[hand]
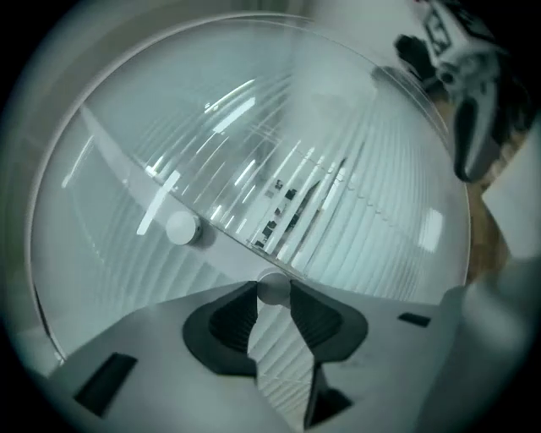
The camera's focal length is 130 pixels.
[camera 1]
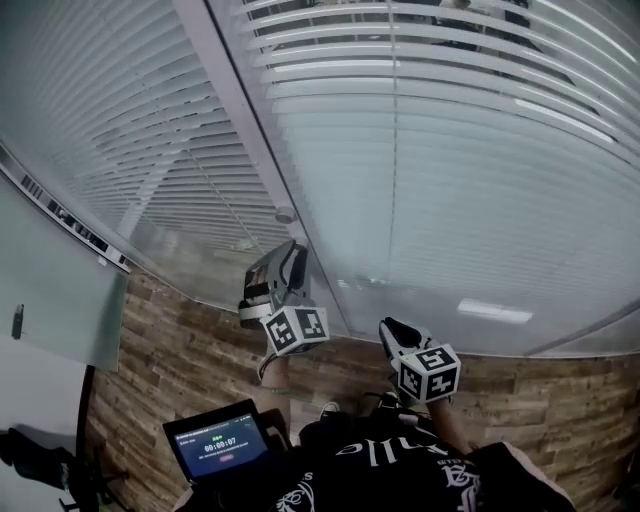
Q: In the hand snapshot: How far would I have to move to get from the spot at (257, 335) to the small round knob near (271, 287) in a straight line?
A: About 0.104m.
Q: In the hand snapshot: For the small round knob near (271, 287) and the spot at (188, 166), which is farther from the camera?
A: The spot at (188, 166).
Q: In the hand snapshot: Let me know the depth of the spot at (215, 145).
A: About 0.174m.
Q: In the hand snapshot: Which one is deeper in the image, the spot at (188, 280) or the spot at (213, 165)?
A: The spot at (213, 165).
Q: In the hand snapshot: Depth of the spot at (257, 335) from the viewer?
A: About 0.132m.
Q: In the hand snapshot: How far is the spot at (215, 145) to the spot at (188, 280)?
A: About 0.196m.
